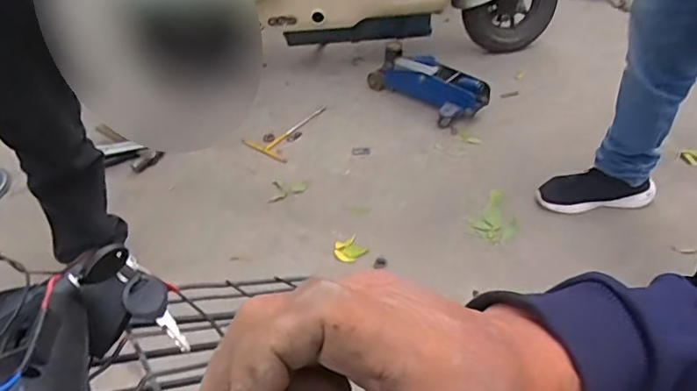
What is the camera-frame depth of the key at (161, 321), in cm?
33.8
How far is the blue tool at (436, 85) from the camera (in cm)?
158.8
